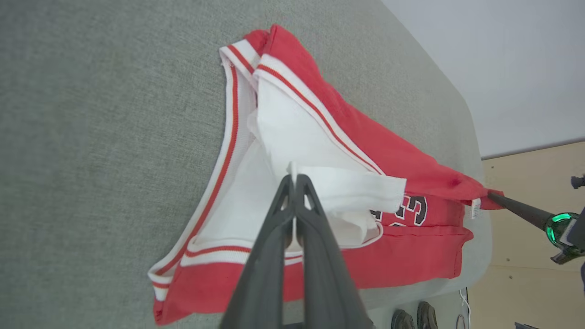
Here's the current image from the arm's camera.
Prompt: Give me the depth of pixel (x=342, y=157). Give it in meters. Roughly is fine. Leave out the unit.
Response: 0.17

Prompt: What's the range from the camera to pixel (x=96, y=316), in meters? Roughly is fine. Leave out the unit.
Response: 0.10

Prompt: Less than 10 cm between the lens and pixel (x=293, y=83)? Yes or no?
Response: no

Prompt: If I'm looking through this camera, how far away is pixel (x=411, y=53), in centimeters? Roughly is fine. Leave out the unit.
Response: 34

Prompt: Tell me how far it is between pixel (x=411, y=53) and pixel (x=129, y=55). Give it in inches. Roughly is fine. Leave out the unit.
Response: 15

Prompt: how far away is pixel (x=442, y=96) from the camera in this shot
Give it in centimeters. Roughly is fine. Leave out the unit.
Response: 39

